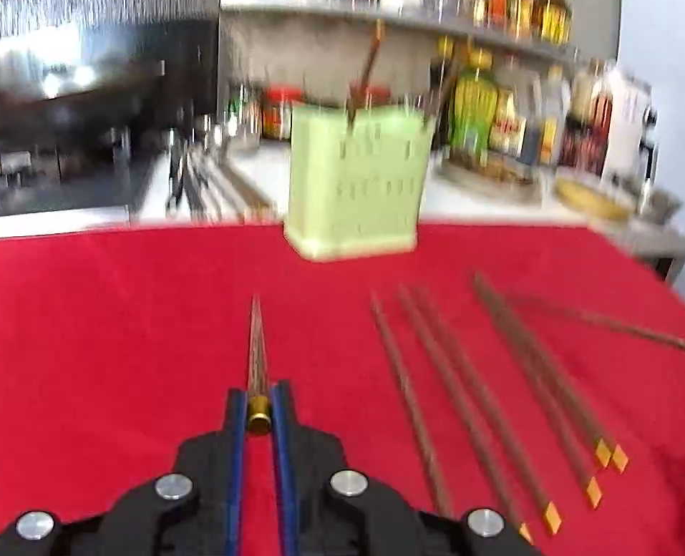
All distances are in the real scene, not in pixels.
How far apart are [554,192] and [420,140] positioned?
0.519 metres

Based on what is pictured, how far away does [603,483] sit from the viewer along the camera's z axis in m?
0.237

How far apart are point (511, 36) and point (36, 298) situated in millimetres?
964

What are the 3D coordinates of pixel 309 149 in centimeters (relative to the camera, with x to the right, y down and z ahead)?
(-2.9, -12.3, 41.2)

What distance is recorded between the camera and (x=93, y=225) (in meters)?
0.453

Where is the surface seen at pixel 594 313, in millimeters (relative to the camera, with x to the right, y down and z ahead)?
(278, 34, 426)

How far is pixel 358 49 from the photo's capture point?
0.856 meters

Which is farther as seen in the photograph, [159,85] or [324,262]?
[159,85]

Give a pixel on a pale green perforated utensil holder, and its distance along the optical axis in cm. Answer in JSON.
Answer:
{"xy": [356, 182], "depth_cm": 42.9}

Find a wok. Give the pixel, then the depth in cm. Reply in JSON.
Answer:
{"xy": [26, 99], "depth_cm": 41.5}

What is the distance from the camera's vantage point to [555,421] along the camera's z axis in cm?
28.3

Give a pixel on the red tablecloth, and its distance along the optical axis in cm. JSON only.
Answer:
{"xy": [55, 357], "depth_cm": 26.6}

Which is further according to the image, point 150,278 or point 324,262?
point 324,262

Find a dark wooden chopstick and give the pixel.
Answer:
(257,335)

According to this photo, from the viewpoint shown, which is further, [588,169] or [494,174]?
[588,169]

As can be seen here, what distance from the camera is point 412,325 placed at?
0.366 m

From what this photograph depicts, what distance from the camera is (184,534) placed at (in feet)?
0.200

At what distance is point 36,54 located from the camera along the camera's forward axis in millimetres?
645

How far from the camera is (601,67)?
800 mm

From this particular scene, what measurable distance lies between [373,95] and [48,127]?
0.605 m

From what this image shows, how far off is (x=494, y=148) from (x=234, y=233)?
759mm
